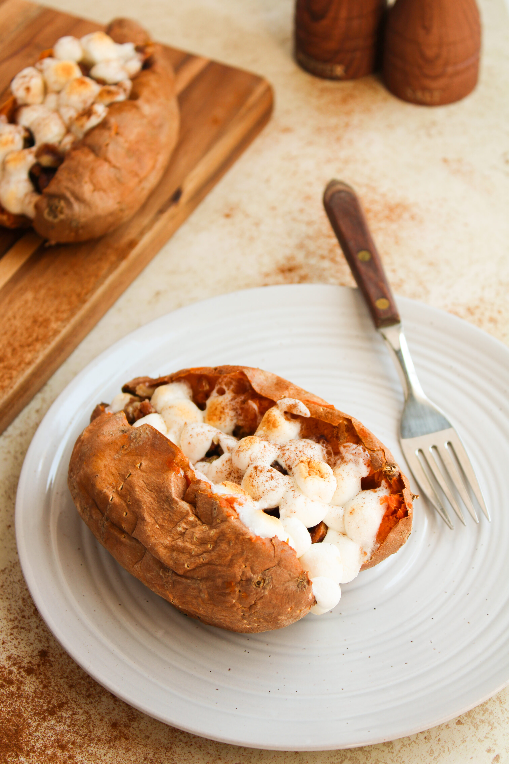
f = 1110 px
- depth from camera for the toasted mini marshmallow at [365, 517]
- 0.399 m.
- Give me the depth of the point at [293, 180].
- Roughly 0.637 m.
- Order the wooden fork handle and the point at [254, 229] by distance to the camera: which is closest?
- Going with the wooden fork handle.
- Which of the metal fork and the baked sweet potato at [206, 513] is at the greater distance from the camera?
- The metal fork is deeper.
- Check whether the distance from the camera to the point at [322, 141] exceeds 0.38 m. (Y/N)
- Y.
- Give me the depth of the point at [10, 347].
- Estimated at 0.517 m.
- dist the toasted mini marshmallow at [365, 517] to the baked sweet potato at [206, 513]?
- It's about 0.058 m.
